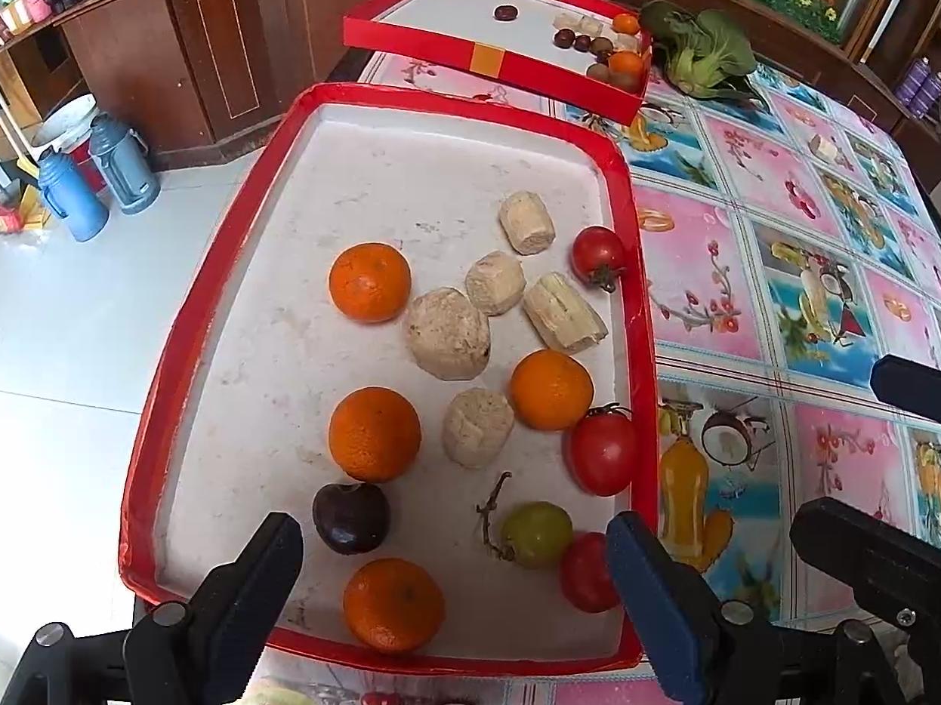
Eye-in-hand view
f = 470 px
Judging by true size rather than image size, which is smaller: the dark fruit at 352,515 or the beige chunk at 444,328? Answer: The dark fruit.
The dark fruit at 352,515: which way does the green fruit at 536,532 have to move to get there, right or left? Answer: Left.
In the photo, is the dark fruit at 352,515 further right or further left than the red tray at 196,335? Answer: Right.
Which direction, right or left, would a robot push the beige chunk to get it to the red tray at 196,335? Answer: Left.
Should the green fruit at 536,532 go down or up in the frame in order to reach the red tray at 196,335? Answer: Up.
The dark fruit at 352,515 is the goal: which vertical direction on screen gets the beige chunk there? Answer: Down.
